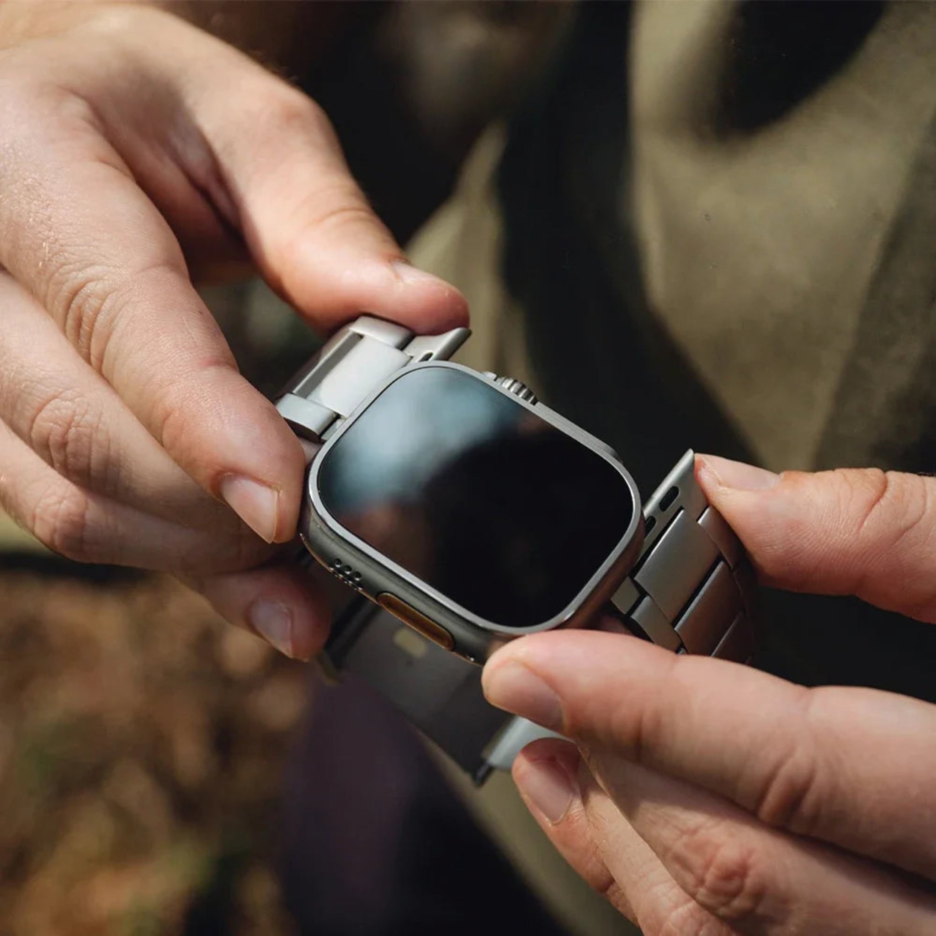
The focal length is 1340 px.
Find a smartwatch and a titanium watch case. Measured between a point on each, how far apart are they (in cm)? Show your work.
Smartwatch: at (490, 533), depth ≈ 21.0 cm
Titanium watch case: at (420, 593), depth ≈ 20.5 cm
Offset across the image ≈ 1.4 cm
Depth offset = 21.0 - 20.5 = 0.5 cm
Total distance = √(offset across the image² + depth offset²) = √(1.4² + 0.5²) = 1.5 cm
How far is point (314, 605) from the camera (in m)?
0.256
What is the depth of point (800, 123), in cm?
23.3
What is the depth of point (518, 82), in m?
0.294
